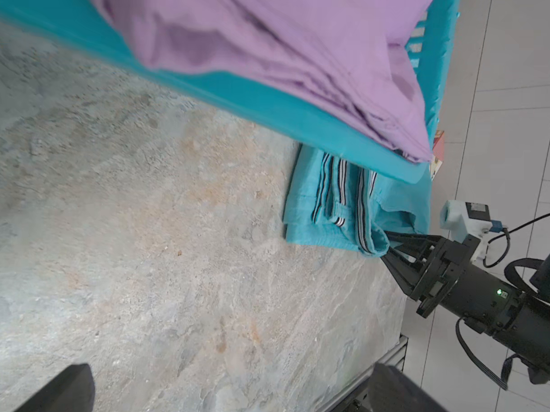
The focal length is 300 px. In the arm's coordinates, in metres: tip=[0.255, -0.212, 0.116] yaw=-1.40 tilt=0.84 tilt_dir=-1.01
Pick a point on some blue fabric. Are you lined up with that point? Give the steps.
Blue fabric: pixel (346, 203)
Where the gripper would land if lowered vertically: (102, 265)
Gap right in the picture ≈ 0.267 m
Gap up in the picture ≈ -0.006 m (measured in the arm's xy plane; from this camera angle, the point appears above the landing spot)
Picture right, in the arm's axes = (cos(yaw), sin(yaw)) = (cos(-1.40), sin(-1.40)) = (0.170, -0.985)
Picture up, in the arm's axes = (-sin(yaw), cos(yaw)) = (0.985, 0.170)
Move = gap right × picture right + gap up × picture up = 0.267 × (0.170, -0.985) + (-0.006) × (0.985, 0.170) = (0.039, -0.264) m
New position = tip + move = (0.255, -0.212) + (0.039, -0.264) = (0.294, -0.476) m
Length of the move = √(0.039² + (-0.264)²) = 0.267 m
Lined up (within 0.02 m)? 0.267 ≥ 0.02, so no
